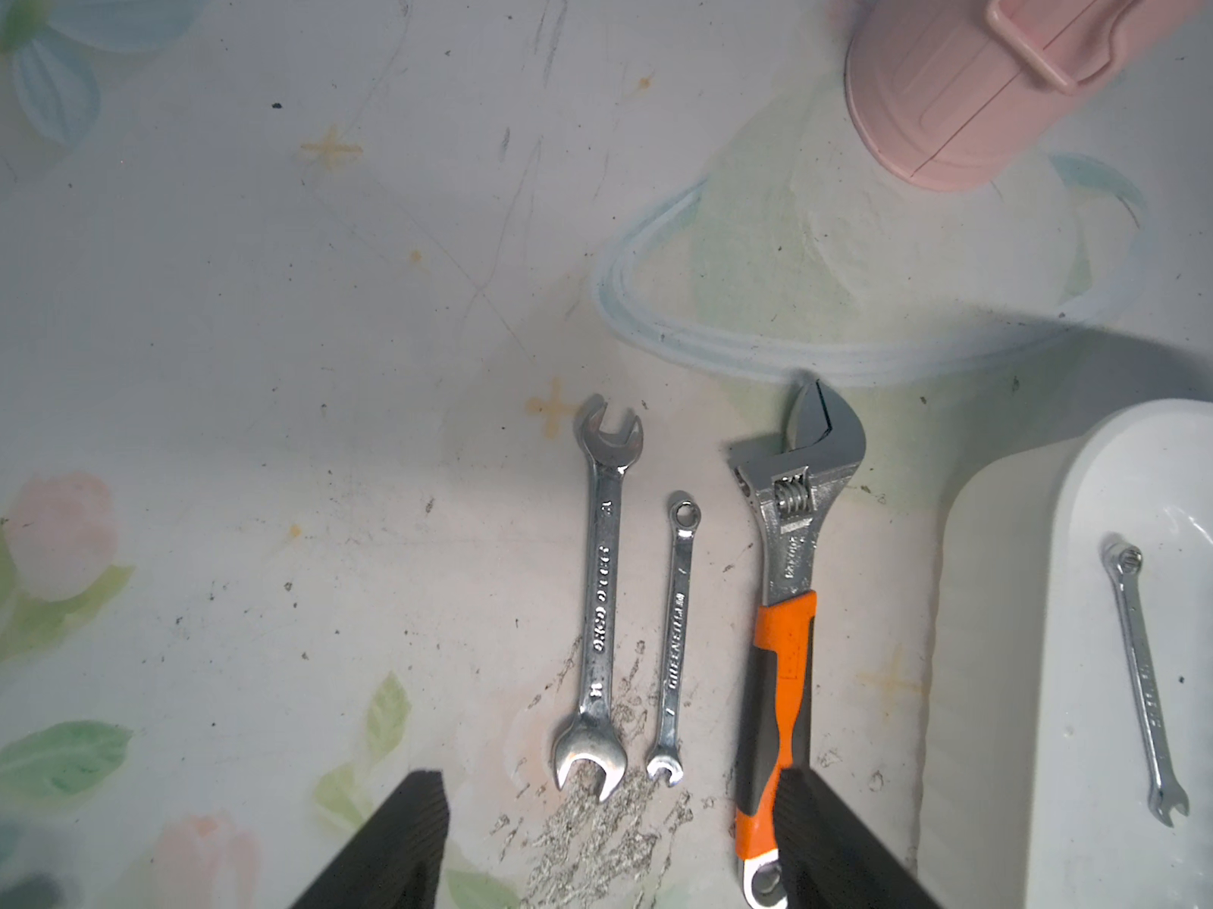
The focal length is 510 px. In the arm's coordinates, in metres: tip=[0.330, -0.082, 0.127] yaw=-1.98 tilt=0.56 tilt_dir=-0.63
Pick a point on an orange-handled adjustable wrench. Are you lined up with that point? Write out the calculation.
Orange-handled adjustable wrench: at (783, 615)
Where the gripper would land: (574, 630)
Offset right in the picture ≈ 0.084 m
Offset up in the picture ≈ 0.006 m
Picture right, in the arm's axes = (cos(yaw), sin(yaw)) = (cos(-1.98), sin(-1.98)) = (-0.398, -0.917)
Picture up, in the arm's axes = (-sin(yaw), cos(yaw)) = (0.917, -0.398)
Move = offset right * picture right + offset up * picture up = 0.084 * (-0.398, -0.917) + 0.006 * (0.917, -0.398) = (-0.028, -0.079) m
Goal = tip + move = (0.330, -0.082) + (-0.028, -0.079) = (0.302, -0.161) m
Distance to move = sqrt((-0.028)^2 + (-0.079)^2) = 0.084 m
Lined up (within 0.02 m)? 0.084 >= 0.02, so no
